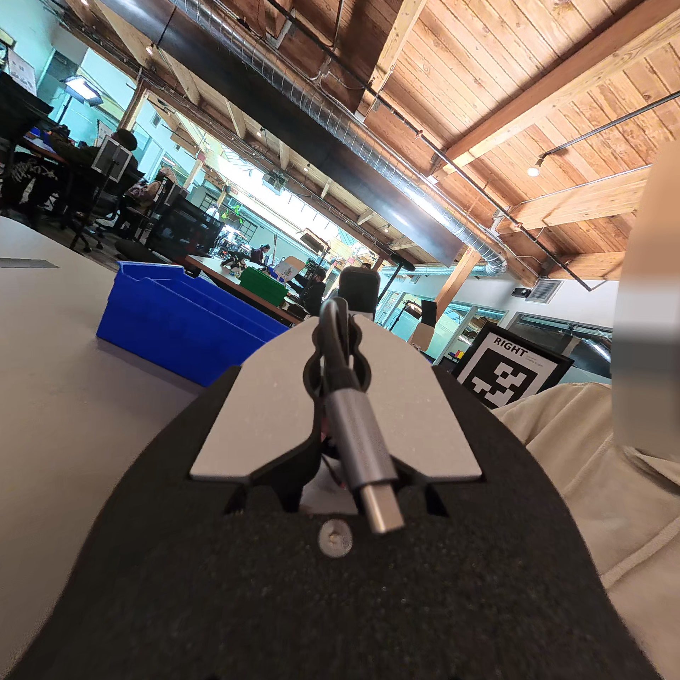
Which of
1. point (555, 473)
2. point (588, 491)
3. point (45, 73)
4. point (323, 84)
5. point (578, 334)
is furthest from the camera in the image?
point (45, 73)

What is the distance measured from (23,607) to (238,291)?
1.755m

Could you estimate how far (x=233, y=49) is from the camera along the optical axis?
3.098 metres

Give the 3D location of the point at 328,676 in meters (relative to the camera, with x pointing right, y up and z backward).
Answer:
(-0.001, -0.043, -0.036)

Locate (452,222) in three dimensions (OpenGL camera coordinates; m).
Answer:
(1.518, 1.585, -3.864)

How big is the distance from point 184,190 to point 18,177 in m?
1.549

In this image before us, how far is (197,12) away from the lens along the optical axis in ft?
9.642

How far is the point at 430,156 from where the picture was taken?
387.6cm

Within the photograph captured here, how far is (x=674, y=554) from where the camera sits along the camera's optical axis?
0.286 m

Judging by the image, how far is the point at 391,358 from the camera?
0.098 metres

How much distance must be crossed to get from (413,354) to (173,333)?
36.7cm

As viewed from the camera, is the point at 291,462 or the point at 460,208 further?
the point at 460,208

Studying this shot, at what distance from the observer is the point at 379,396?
0.272ft

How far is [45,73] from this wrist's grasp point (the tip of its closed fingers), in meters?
8.189

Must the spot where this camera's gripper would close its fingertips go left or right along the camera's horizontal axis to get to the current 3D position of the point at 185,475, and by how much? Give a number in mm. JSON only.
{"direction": "left", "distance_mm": 33}

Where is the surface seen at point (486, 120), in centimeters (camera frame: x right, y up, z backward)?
(157.1, 235.9, -306.8)

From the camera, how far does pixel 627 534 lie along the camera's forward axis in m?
0.318

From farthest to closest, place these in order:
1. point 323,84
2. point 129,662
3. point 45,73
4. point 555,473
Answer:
point 45,73
point 323,84
point 555,473
point 129,662

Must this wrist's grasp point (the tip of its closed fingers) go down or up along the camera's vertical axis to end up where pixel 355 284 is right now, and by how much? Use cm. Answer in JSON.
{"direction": "up", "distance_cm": 5.1}

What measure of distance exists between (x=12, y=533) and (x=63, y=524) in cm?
2.1

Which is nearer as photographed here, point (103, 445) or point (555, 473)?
point (103, 445)

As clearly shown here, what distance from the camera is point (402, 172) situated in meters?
3.567

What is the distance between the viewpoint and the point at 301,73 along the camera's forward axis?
3.312 meters

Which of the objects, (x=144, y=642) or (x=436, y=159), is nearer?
(x=144, y=642)

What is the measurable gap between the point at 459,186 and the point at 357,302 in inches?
183.59

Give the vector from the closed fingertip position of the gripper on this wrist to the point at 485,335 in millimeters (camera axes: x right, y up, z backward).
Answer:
(454, 4, -742)

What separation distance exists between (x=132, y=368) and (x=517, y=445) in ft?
1.335
